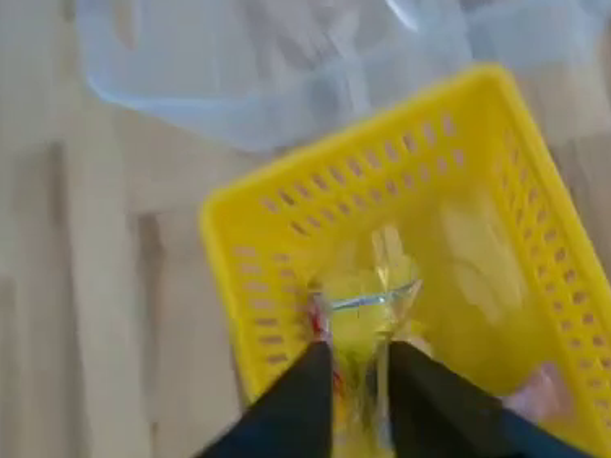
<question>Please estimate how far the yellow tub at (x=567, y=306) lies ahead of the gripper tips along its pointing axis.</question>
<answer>5.7cm</answer>
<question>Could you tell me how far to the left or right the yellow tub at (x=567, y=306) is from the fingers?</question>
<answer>right by 6.7cm</answer>
